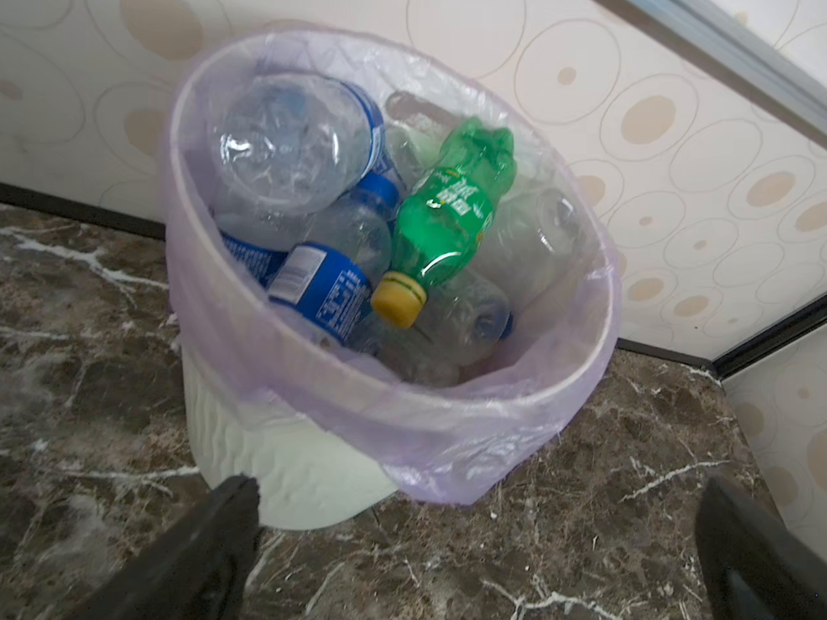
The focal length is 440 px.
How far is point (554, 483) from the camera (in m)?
0.528
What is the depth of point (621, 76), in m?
0.436
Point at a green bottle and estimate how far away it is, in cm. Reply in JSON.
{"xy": [445, 216], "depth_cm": 28.4}
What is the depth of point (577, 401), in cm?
21.9
